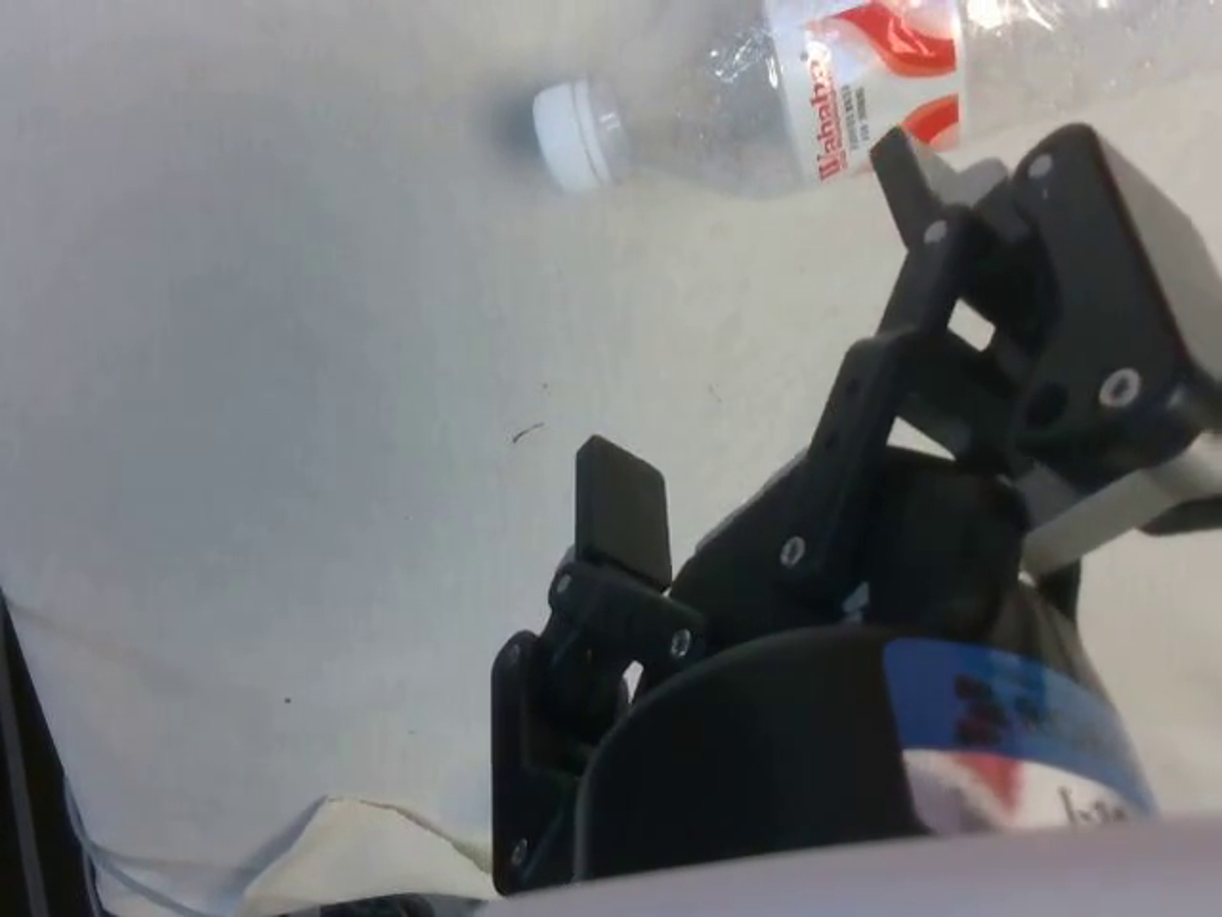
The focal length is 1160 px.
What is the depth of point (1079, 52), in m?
0.317
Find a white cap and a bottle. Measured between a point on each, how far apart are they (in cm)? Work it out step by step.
White cap: at (566, 125), depth ≈ 34.7 cm
Bottle: at (745, 96), depth ≈ 32.4 cm
Offset in the image plane ≈ 5.1 cm
Depth offset = 34.7 − 32.4 = 2.3 cm
Distance = √(offset in the image plane² + depth offset²) = √(5.1² + 2.3²) = 5.6 cm
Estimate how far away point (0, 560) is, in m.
0.520
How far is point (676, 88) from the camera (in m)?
0.336
